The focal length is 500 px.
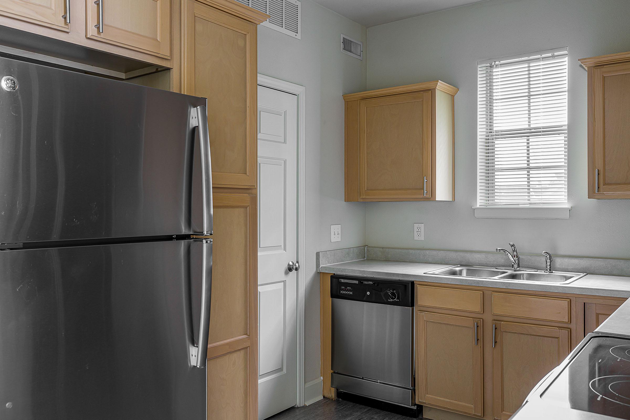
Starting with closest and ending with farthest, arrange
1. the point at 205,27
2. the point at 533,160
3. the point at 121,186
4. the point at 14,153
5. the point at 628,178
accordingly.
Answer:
the point at 14,153 < the point at 121,186 < the point at 205,27 < the point at 628,178 < the point at 533,160

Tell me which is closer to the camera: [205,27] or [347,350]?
[205,27]

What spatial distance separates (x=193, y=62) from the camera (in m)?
2.01

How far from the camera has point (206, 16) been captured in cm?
207

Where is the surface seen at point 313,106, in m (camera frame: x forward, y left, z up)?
(3.49, 0.01, 0.72)

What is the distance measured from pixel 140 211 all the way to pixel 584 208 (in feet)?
8.85

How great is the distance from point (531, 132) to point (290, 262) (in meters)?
1.82

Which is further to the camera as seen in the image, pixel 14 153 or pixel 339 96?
pixel 339 96

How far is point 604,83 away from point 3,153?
290 centimetres

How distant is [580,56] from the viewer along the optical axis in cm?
314

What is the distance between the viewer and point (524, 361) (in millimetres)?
2754

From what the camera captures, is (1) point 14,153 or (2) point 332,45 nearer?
(1) point 14,153

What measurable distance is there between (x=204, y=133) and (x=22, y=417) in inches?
42.5

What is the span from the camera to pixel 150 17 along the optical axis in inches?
73.1

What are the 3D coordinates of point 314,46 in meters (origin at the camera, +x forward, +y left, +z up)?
(3.48, 0.01, 1.14)

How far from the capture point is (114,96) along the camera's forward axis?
1.60 meters

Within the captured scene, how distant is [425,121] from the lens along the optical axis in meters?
3.35

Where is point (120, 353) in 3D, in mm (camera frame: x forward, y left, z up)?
(1627, 632, -465)

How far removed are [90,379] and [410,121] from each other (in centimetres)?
257

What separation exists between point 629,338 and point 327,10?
2972 mm

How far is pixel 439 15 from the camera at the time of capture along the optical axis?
3672 mm

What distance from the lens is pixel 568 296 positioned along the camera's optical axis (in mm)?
2627

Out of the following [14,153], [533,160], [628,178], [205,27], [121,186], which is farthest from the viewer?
[533,160]
